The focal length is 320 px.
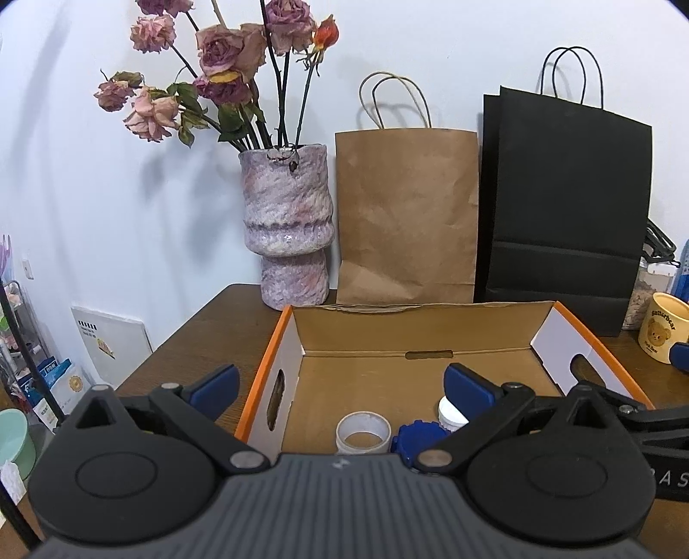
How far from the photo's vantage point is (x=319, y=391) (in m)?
0.326

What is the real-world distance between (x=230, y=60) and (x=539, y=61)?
17.59 inches

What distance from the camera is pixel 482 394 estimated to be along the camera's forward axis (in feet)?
0.333

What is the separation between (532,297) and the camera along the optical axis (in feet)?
1.269

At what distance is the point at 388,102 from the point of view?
1.408ft

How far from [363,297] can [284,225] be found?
0.162 metres

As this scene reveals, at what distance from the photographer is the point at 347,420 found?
0.258 metres

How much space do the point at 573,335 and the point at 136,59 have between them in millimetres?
914

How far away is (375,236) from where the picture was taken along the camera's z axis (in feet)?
1.511

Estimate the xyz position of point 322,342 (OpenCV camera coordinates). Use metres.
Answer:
(-0.024, 0.064, 0.374)

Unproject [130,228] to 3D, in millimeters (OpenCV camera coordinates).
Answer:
(-508, -140, 640)

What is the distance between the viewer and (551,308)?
1.118 ft

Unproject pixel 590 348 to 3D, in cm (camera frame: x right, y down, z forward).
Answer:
(26.1, 6.4, 26.0)

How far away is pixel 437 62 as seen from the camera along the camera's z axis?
0.383 m

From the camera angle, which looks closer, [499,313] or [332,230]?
[499,313]

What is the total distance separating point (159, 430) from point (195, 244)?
0.603m

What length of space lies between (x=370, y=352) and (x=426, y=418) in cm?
11.4

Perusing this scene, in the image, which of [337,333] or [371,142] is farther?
[371,142]

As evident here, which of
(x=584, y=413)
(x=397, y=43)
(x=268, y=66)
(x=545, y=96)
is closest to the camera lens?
(x=584, y=413)

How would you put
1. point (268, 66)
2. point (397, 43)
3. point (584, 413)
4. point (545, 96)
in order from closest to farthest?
point (584, 413)
point (545, 96)
point (397, 43)
point (268, 66)

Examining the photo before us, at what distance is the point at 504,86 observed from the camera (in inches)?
14.70

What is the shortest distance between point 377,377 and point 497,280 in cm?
20.4

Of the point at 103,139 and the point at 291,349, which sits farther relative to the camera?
the point at 103,139
